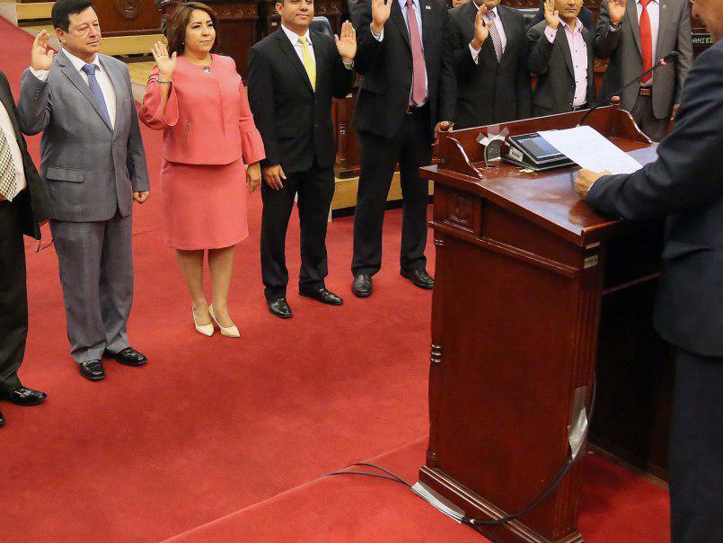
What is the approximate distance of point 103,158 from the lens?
311 cm

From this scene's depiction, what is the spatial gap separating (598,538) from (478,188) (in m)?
0.85

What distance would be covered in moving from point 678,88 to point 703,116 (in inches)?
109

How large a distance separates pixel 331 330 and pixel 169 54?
4.10 ft

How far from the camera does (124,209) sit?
3.22 metres

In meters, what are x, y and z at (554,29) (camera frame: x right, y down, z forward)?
(0.81, -1.02, 3.94)

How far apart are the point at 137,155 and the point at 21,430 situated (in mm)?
1023

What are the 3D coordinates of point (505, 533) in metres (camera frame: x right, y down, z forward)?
(0.32, 0.58, 2.13)

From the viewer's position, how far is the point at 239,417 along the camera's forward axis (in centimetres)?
309

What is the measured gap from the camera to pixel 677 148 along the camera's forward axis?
1723 mm

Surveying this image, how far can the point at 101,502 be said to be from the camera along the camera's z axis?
262cm

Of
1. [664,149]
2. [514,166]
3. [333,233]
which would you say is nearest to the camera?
[664,149]

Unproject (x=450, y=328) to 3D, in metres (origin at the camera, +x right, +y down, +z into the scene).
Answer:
(0.21, 0.13, 2.19)

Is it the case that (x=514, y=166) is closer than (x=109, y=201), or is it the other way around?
(x=514, y=166)

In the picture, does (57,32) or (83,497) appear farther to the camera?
(57,32)

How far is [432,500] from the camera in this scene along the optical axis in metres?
2.30

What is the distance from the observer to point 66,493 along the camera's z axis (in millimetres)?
2653

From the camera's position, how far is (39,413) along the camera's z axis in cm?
307

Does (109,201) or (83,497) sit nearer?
(83,497)

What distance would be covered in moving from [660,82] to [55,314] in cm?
284

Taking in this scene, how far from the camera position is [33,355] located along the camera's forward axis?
138 inches

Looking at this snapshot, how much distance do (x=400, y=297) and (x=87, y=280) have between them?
4.69 feet

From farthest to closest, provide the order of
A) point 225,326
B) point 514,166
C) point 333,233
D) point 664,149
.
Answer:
1. point 333,233
2. point 225,326
3. point 514,166
4. point 664,149
